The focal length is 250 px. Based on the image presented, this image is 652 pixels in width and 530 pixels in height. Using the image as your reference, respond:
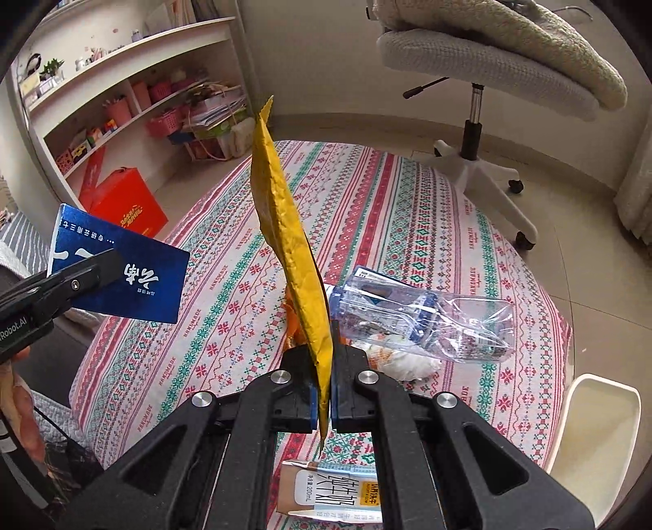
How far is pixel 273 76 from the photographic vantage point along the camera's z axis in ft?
3.31

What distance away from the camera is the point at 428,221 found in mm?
323

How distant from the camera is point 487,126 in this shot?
0.84 metres

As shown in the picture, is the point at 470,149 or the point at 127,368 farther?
the point at 470,149

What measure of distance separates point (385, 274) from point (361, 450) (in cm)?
19.1

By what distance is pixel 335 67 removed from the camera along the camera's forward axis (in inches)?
35.36

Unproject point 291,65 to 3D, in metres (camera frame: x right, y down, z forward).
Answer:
(-0.172, -0.988, 0.938)

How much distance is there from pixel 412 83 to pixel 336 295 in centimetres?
111.2

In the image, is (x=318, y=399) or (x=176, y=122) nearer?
(x=318, y=399)

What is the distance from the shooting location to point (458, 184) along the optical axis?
0.60 m

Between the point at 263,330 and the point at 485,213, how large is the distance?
74.0 cm

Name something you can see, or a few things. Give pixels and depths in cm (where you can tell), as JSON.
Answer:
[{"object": "white bin", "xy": [599, 440]}, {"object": "yellow snack wrapper", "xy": [285, 244], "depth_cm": 7.3}, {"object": "small milk carton", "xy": [338, 493]}, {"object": "crushed clear plastic bottle", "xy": [419, 314]}]

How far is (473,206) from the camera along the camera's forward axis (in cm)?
34.0

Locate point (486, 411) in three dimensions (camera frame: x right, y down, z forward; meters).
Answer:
(0.151, 0.136, 0.171)

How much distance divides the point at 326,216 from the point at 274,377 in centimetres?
29.5

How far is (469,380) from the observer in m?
0.19

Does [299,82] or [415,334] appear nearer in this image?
[415,334]

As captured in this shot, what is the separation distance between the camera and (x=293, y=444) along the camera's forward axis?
0.610 ft
